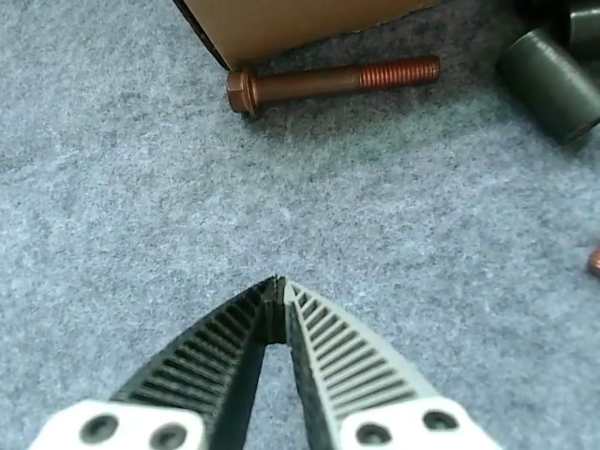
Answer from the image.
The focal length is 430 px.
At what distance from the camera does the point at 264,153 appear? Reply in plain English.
The camera is separated from the point at 264,153 by 15 cm.

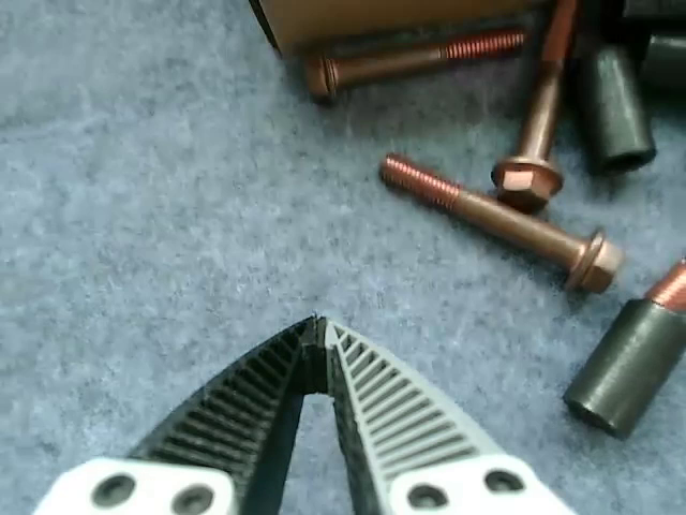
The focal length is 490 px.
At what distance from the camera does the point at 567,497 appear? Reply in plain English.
The camera is separated from the point at 567,497 by 13 cm.

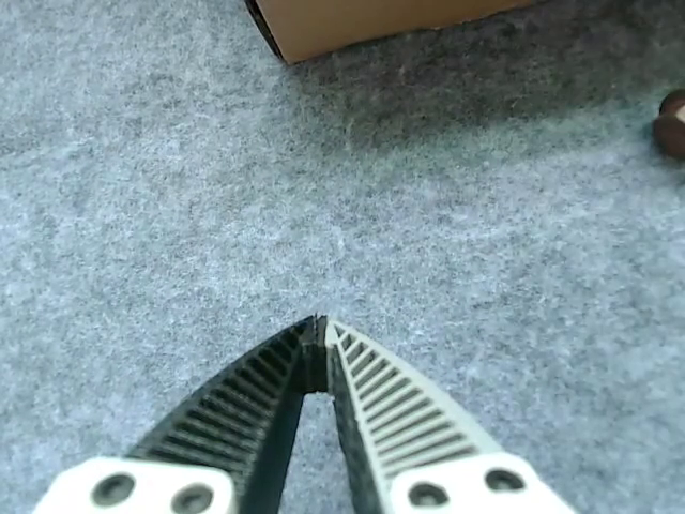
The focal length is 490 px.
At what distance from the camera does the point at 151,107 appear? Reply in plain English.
The camera is separated from the point at 151,107 by 15 cm.

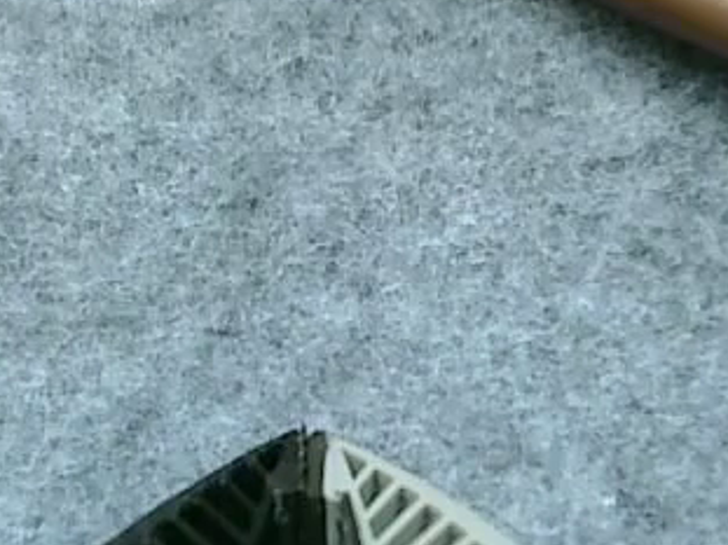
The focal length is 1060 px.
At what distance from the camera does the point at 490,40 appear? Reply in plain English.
The camera is separated from the point at 490,40 by 13 cm.

